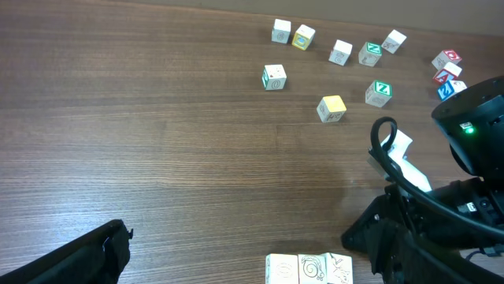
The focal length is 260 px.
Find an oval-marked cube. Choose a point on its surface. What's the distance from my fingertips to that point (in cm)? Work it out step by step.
Where the fingertips would meet: pixel (250, 233), depth ≈ 9.5 cm
Oval-marked cube: pixel (379, 91), depth ≈ 42.4 cm
Forward = object depth - fingertip depth = 42.4 - 9.5 = 32.9 cm
Right of the fingertips ≈ 21.1 cm
Down from the fingertips ≈ -11.9 cm
Total distance = sqrt(forward^2 + right^2 + down^2) = sqrt(32.9^2 + 21.1^2 + (-11.9)^2) = 40.9 cm
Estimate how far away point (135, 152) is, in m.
0.340
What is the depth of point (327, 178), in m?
0.362
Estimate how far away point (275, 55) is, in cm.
47.5
